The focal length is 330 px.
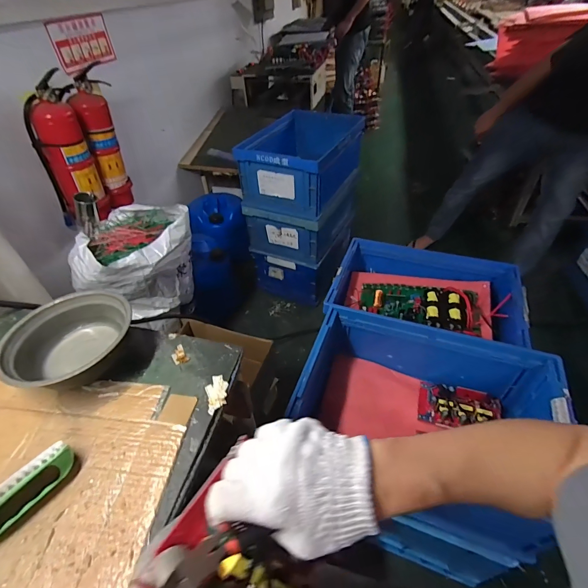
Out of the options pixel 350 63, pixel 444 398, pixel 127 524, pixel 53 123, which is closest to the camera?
pixel 127 524

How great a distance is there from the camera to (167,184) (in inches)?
72.61

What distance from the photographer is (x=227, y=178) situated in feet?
6.186

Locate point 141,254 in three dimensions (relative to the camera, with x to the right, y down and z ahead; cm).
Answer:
(-41.0, -10.6, 89.0)

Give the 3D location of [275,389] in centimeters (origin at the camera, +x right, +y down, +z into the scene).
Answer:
(-6.5, 33.8, 117.2)

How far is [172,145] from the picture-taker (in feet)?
5.865

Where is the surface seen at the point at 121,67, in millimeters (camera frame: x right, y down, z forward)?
(-753, -986, 1447)

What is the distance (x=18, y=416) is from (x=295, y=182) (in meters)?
1.060

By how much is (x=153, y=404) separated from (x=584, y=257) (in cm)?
193.2

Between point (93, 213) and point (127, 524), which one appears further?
point (93, 213)

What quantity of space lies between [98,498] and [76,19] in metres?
1.481

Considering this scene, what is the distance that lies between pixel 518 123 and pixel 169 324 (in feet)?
4.802

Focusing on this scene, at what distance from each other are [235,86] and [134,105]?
85.8cm

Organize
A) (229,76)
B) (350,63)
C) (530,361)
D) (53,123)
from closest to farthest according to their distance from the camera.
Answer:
(530,361) → (53,123) → (229,76) → (350,63)

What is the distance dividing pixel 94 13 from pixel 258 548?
1668 mm

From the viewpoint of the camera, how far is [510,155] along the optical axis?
51.80 inches

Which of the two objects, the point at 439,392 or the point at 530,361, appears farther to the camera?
the point at 439,392

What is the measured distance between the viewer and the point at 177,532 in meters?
0.272

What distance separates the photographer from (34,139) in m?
0.994

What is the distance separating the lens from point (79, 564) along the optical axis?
0.357m

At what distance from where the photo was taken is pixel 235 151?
1292 mm

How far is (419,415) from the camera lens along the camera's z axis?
0.863m
